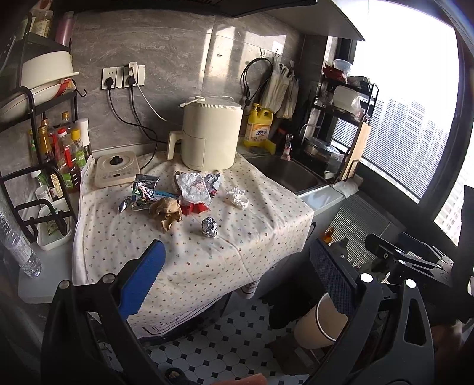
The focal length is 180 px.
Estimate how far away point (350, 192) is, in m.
0.786
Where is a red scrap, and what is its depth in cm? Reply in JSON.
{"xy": [195, 208], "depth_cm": 48.7}
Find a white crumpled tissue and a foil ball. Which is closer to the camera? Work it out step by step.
White crumpled tissue: at (237, 197), depth ≈ 56.1 cm
Foil ball: at (209, 227), depth ≈ 41.2 cm
Compare the depths: 41.2 < 56.1
Closer to the camera: foil ball
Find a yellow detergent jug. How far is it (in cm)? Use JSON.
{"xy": [259, 127], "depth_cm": 91.8}
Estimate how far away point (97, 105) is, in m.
0.493
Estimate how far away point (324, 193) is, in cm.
71.8
